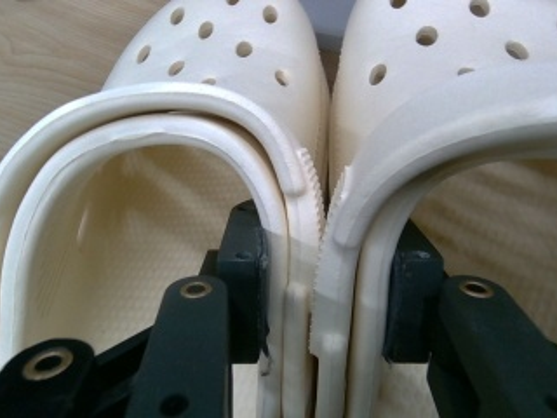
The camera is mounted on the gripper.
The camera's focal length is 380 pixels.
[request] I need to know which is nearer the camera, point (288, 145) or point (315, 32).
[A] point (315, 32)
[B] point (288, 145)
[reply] B
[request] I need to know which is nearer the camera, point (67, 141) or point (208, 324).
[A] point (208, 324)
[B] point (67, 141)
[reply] A
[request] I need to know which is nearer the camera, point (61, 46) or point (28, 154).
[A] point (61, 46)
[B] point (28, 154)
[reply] B
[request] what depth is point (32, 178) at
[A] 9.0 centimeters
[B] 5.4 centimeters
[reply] A
